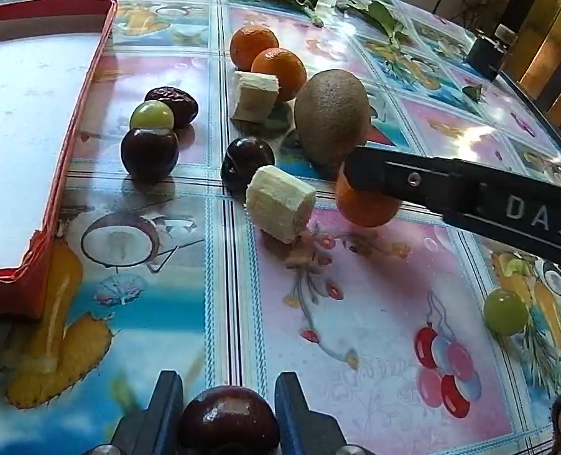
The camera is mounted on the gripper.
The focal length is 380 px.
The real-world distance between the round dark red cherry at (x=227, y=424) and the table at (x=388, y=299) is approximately 0.10 m.
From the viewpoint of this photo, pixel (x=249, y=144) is 0.17 m away.
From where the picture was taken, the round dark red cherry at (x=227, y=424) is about 0.09 m away.
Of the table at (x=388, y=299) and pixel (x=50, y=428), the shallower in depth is pixel (x=50, y=428).
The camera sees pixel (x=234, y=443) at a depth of 0.09 m.
